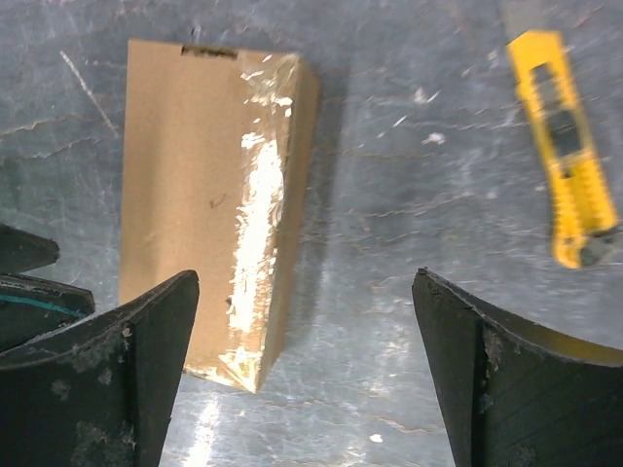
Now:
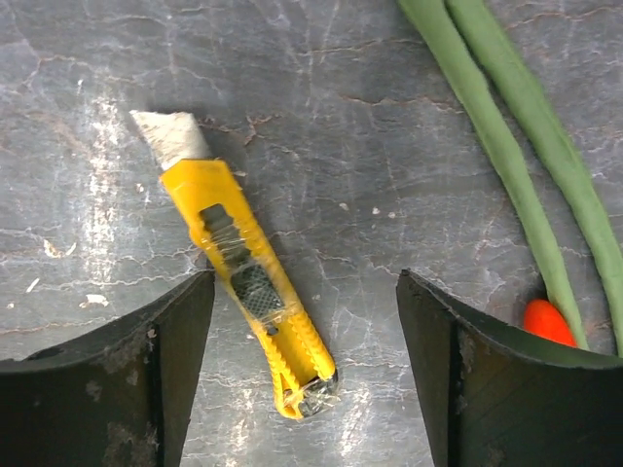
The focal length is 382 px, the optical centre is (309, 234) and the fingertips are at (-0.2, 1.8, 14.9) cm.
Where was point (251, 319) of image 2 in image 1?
[553, 160]
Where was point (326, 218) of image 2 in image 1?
out of view
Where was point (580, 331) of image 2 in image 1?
out of view
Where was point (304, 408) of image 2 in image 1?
[585, 253]
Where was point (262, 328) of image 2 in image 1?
[559, 168]
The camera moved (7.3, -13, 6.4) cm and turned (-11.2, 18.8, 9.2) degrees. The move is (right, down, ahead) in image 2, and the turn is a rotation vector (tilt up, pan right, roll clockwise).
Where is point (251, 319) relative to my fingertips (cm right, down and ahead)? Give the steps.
Match in image 1: (553, 160)
Lens distortion: small
With the camera's turn undone = (553, 160) rotated by (11.2, -18.8, -9.2) degrees = (393, 67)
Shift in y = 67 - 319 = -252 px
Pixels from centre = 67 - 234 = -167 px
Depth = (focal length × move down - pixels from centre × move ahead) / shift = (382 × (-13) - (-167) × 6.4) / (-252) = (-4966 - (-1068.8)) / (-252) = -3897.2 / (-252) = 15.5 cm
Right of the camera = (x - centre x) × depth / focal length = (251 - 309) × 15.5 / 382 = -2.4 cm
Down from the camera = (y - centre y) × depth / focal length = (319 - 234) × 15.5 / 382 = 3.4 cm
Offset = (right, down, depth) - fingertips = (-2.4, 3.4, 15.5) - (-0.2, 1.8, 14.9) = (-2.2, 1.6, 0.6) cm
If I closed now, would that point be between the fingertips? maybe
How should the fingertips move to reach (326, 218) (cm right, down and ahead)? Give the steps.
Match in image 1: out of view, so can't triangulate
Estimated depth ≈ 15.1 cm
Right of the camera = (x - centre x) × depth / focal length = (326 - 309) × 15.1 / 382 = 0.7 cm
Down from the camera = (y - centre y) × depth / focal length = (218 - 234) × 15.1 / 382 = -0.6 cm
Offset = (right, down, depth) - fingertips = (0.7, -0.6, 15.1) - (-0.2, 1.8, 14.9) = (0.9, -2.4, 0.2) cm
If I closed now, would that point be between the fingertips? no
